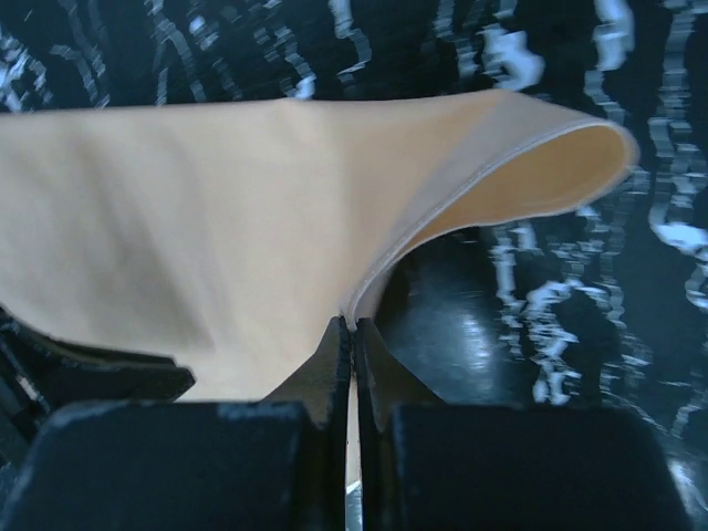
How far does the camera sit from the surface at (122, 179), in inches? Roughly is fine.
It's about 12 inches away.
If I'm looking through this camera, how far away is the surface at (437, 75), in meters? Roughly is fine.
Around 0.25 meters.
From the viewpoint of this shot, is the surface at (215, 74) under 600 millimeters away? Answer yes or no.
yes
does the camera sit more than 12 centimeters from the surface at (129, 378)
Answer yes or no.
yes
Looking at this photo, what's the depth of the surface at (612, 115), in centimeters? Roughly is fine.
It's about 24 centimeters away.
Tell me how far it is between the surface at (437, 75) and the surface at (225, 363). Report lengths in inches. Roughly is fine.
10 inches or so.
